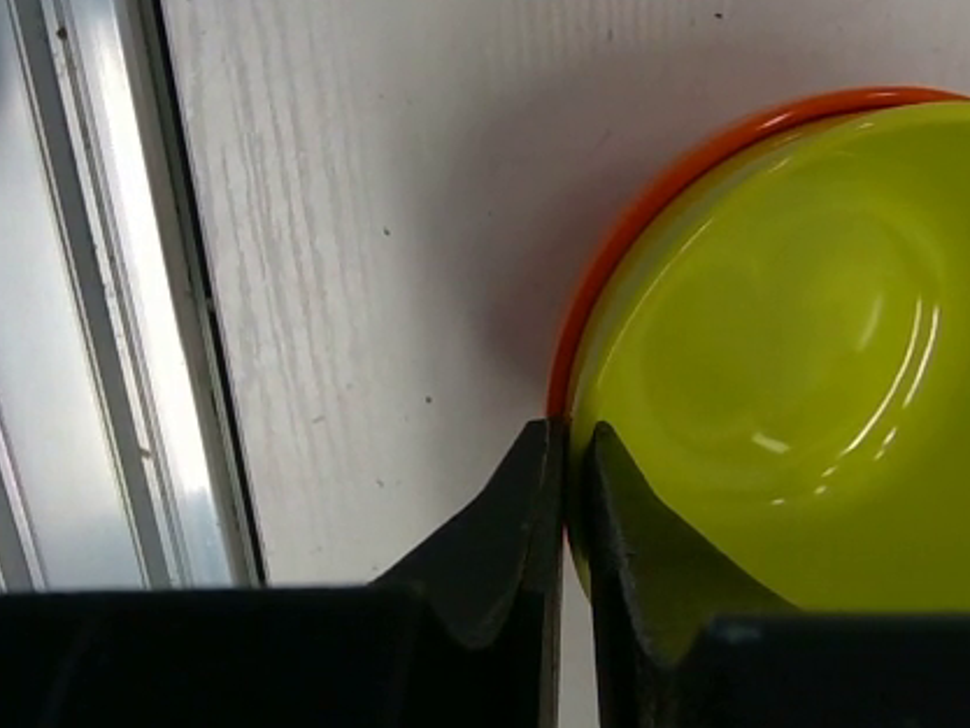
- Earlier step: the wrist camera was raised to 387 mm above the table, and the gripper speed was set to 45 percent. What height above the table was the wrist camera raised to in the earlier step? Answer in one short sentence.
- The wrist camera was raised to 387 mm above the table.
- How far is it, along the gripper's heading, from the fingertips to the glossy yellow-green bowl located at column 887, row 352? I need it in cm. Round it. Write numbers in words.
- Three centimetres.
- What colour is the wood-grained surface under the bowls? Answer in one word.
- White
- Compute the lateral displacement of the glossy yellow-green bowl located at column 887, row 352 from the center of the fingertips. I need it in cm. Round it. Write numbers in words.
- Right: seven centimetres.
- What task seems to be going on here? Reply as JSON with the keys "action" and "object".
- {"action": "gripping by the rim", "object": "bowl"}
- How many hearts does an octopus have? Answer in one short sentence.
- An octopus has three hearts.
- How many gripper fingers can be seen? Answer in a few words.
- Two gripper fingers.
